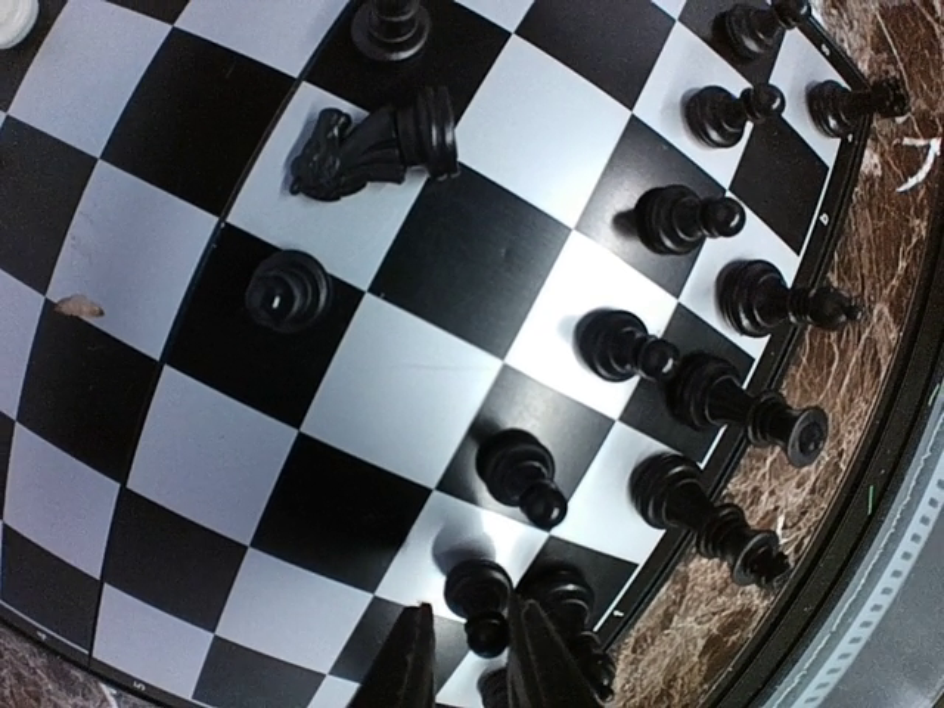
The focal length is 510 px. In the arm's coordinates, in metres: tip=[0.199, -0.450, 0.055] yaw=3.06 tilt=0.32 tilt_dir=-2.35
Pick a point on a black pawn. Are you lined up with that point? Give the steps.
Black pawn: at (480, 590)
Going straight down, the gripper lands at: (470, 621)
Offset right in the picture ≈ 0.005 m
Offset up in the picture ≈ 0.001 m
Picture right, in the arm's axes = (cos(yaw), sin(yaw)) = (cos(3.06), sin(3.06)) = (-0.997, 0.082)
Picture up, in the arm's axes = (-sin(yaw), cos(yaw)) = (-0.082, -0.997)
Move = offset right · picture right + offset up · picture up = 0.005 · (-0.997, 0.082) + 0.001 · (-0.082, -0.997) = (-0.005, -0.001) m
Goal = tip + move = (0.199, -0.450) + (-0.005, -0.001) = (0.194, -0.451) m
Length of the move = √((-0.005)² + (-0.001)²) = 0.005 m
Lined up (within 0.02 m)? 0.005 < 0.02, so yes
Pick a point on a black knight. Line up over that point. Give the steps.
Black knight: at (372, 145)
Going straight down, the gripper lands at: (470, 621)
Offset right in the picture ≈ -0.013 m
Offset up in the picture ≈ 0.091 m
Picture right, in the arm's axes = (cos(yaw), sin(yaw)) = (cos(3.06), sin(3.06)) = (-0.997, 0.082)
Picture up, in the arm's axes = (-sin(yaw), cos(yaw)) = (-0.082, -0.997)
Move = offset right · picture right + offset up · picture up = -0.013 · (-0.997, 0.082) + 0.091 · (-0.082, -0.997) = (0.005, -0.092) m
Goal = tip + move = (0.199, -0.450) + (0.005, -0.092) = (0.204, -0.542) m
Length of the move = √(0.005² + (-0.092)²) = 0.092 m
Lined up to begin with (within 0.02 m)? 0.092 ≥ 0.02, so no
